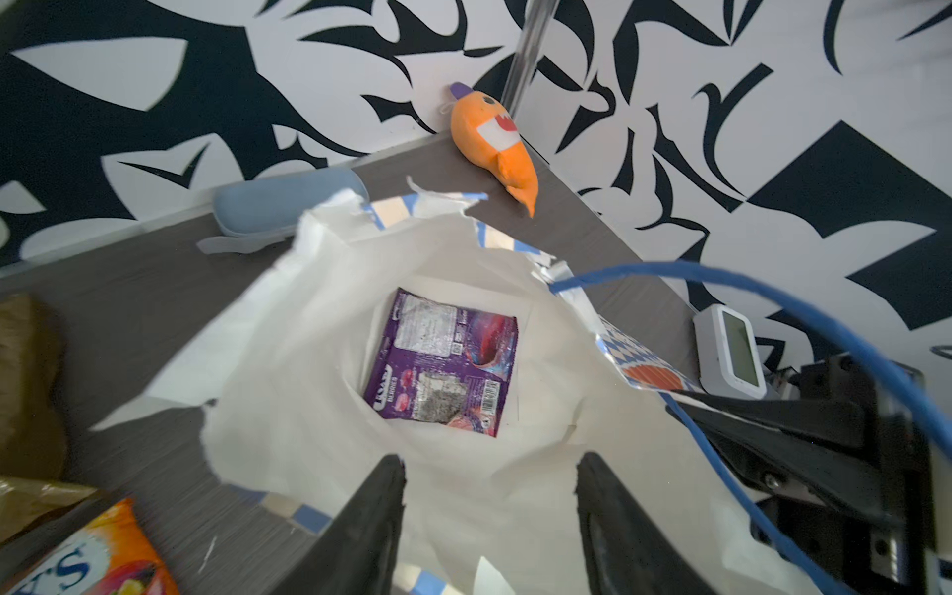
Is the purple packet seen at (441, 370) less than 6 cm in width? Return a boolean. False
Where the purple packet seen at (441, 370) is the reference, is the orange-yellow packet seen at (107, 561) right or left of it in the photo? left
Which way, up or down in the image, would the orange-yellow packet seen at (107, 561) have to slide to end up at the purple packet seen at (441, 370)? up
